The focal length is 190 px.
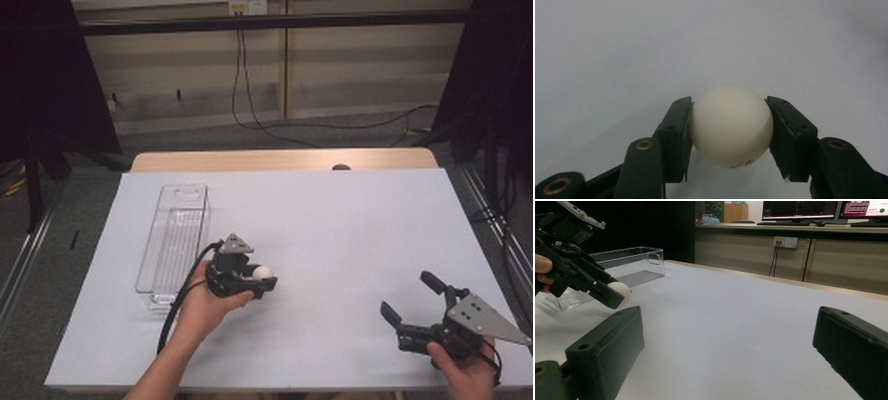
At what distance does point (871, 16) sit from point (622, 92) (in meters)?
0.35

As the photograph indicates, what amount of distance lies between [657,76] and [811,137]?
12.6 centimetres

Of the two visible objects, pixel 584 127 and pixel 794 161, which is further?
pixel 584 127

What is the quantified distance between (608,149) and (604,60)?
0.07m

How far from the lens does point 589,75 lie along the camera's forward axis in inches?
5.73

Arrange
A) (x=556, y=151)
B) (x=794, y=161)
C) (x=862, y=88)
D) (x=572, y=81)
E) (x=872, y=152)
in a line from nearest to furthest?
1. (x=794, y=161)
2. (x=556, y=151)
3. (x=572, y=81)
4. (x=872, y=152)
5. (x=862, y=88)

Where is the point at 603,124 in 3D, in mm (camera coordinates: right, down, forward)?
(-74, 17, 130)

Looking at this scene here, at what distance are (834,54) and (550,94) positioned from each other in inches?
10.63

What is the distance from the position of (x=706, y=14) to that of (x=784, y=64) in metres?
0.10

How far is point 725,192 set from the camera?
12.5 centimetres

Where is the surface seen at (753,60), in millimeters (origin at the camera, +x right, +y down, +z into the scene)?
(41, -38, 187)

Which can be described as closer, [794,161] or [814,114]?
[794,161]

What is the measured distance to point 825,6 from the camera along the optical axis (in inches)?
10.41

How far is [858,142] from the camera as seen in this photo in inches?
6.50

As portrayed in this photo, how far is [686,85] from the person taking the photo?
0.520 feet

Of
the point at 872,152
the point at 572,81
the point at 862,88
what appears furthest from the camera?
the point at 862,88

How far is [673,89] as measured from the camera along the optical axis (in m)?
0.15

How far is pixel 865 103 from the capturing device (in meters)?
0.19

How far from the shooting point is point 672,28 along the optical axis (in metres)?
0.19

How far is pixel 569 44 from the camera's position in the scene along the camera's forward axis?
0.510ft

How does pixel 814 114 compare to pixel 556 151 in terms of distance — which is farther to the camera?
pixel 814 114

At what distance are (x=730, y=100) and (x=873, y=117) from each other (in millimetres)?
184

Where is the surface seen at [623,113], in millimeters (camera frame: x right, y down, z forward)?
(-63, 10, 137)
